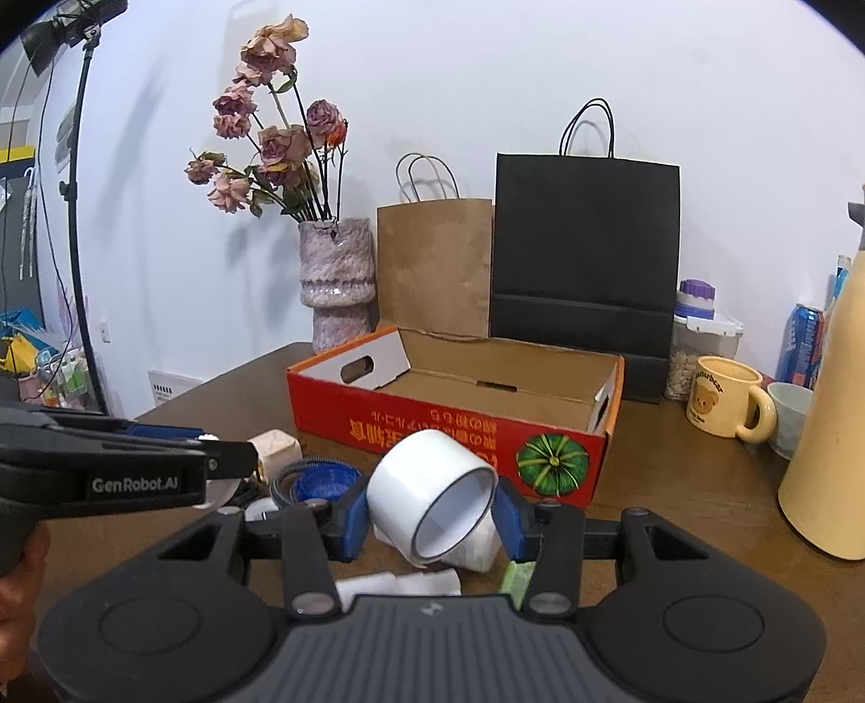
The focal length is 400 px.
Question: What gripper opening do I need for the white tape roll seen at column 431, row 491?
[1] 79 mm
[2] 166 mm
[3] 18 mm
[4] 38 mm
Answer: 4

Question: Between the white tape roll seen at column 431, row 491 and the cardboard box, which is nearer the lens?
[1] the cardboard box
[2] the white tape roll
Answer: 2

